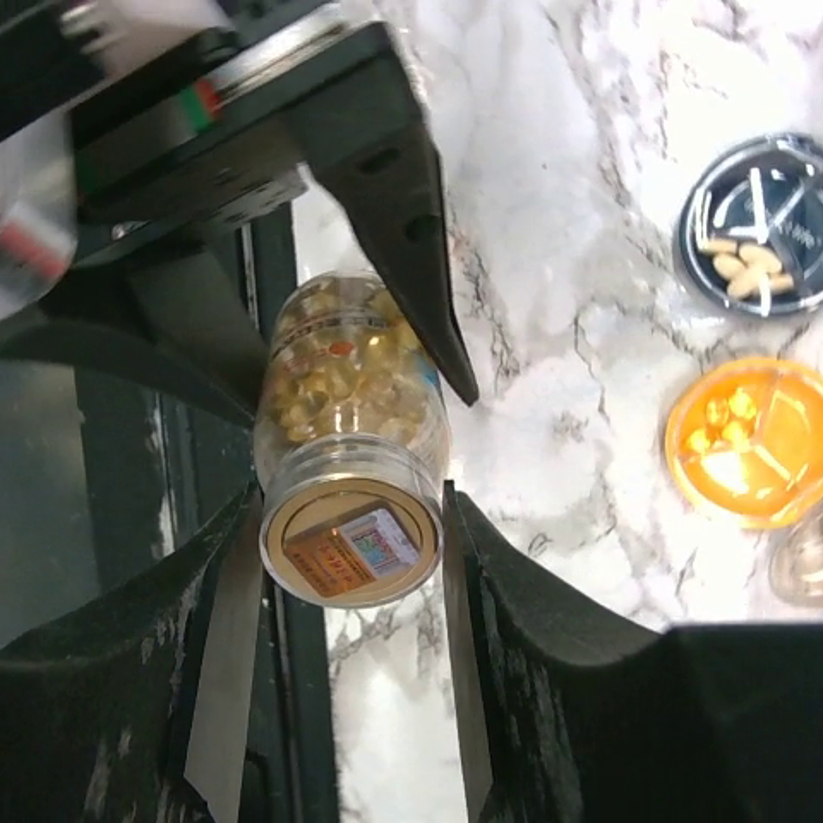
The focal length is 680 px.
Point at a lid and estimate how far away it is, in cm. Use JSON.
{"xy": [780, 222], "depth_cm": 28.0}
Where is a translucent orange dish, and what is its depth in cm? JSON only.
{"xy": [762, 438], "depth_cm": 29.7}
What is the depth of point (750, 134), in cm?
29.4
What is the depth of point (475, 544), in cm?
10.7
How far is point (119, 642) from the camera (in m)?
0.07
